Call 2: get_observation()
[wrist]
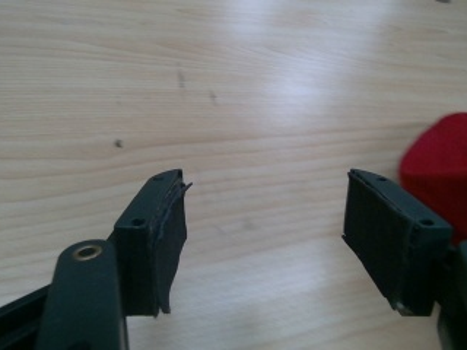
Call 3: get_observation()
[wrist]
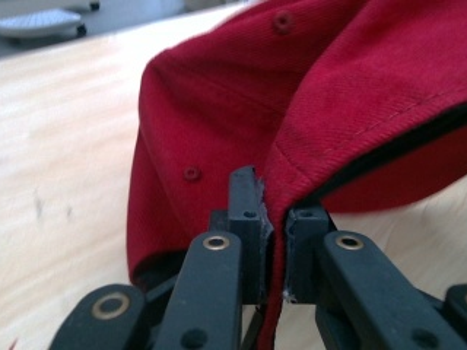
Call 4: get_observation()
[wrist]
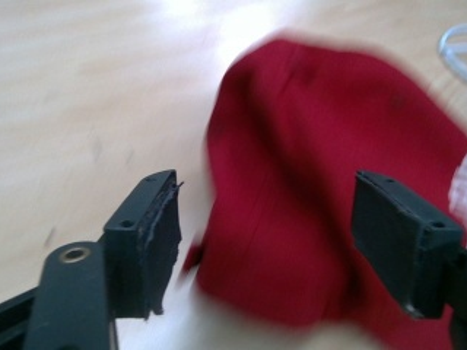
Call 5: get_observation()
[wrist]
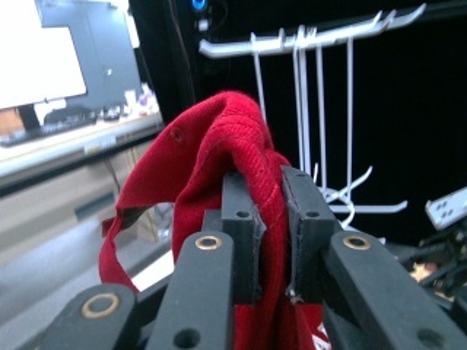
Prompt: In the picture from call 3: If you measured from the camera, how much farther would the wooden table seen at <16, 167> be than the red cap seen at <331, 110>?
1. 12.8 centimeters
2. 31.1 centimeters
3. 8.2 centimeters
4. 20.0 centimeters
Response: 4.

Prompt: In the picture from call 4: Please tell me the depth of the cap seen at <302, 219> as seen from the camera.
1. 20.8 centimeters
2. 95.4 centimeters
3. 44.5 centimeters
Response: 1.

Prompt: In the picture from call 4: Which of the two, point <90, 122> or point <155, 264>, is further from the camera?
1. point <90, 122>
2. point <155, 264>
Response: 1.

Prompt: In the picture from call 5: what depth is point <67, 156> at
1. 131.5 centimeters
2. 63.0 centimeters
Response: 1.

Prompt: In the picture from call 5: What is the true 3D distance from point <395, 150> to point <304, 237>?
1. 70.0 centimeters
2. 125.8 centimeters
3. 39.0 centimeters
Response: 2.

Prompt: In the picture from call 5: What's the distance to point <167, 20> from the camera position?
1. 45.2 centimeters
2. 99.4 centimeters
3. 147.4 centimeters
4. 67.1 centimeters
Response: 3.

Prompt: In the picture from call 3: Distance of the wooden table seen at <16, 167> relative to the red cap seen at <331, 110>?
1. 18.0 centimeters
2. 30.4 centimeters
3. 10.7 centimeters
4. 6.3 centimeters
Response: 2.

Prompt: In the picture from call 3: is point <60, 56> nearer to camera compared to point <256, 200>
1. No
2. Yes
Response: 1.

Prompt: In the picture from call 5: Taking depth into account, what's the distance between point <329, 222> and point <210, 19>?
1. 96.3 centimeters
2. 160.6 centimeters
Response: 2.

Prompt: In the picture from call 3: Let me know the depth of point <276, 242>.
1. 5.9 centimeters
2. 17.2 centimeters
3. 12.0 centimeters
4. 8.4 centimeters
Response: 4.

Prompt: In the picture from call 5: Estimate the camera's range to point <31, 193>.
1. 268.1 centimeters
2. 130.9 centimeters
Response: 2.

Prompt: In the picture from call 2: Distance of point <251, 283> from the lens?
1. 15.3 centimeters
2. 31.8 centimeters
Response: 1.

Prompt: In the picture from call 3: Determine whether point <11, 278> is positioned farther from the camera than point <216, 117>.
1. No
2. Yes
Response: 2.

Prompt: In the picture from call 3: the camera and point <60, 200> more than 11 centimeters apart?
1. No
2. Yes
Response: 2.

